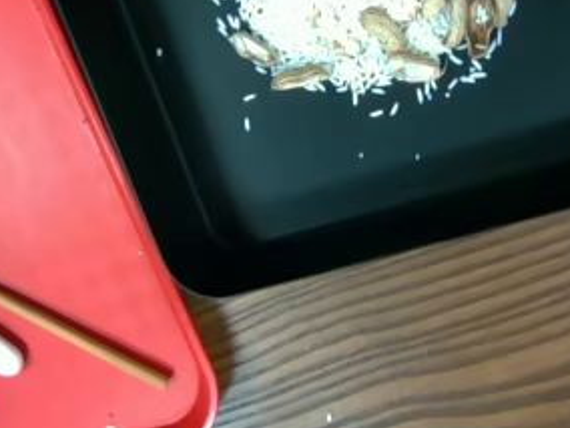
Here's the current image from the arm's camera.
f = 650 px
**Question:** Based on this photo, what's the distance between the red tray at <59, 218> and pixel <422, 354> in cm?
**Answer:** about 20.4 cm

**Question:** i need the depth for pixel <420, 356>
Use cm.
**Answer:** about 33.6 cm

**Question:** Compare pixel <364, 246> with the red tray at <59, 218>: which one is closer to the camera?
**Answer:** pixel <364, 246>

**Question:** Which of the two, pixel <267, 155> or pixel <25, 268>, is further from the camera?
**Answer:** pixel <25, 268>

